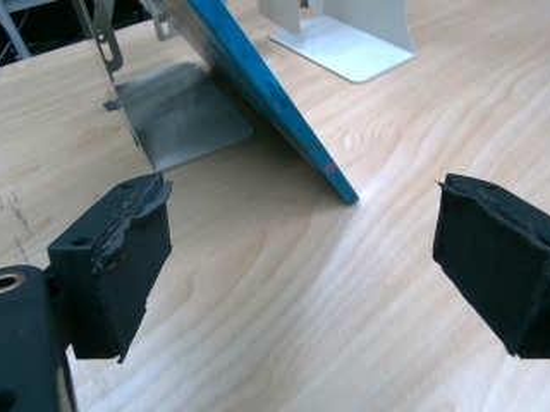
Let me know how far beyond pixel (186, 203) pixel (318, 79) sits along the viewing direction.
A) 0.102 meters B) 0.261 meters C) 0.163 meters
A) 0.102 meters
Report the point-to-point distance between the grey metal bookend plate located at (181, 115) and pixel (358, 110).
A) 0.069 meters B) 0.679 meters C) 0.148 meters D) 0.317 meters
C) 0.148 meters
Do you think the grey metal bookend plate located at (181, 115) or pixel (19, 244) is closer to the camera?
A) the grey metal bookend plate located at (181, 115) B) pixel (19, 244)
B) pixel (19, 244)
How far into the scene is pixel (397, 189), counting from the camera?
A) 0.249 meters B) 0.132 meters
A) 0.249 meters
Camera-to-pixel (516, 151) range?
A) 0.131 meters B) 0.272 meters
B) 0.272 meters
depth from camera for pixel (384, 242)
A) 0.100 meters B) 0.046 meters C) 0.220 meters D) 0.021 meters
C) 0.220 meters
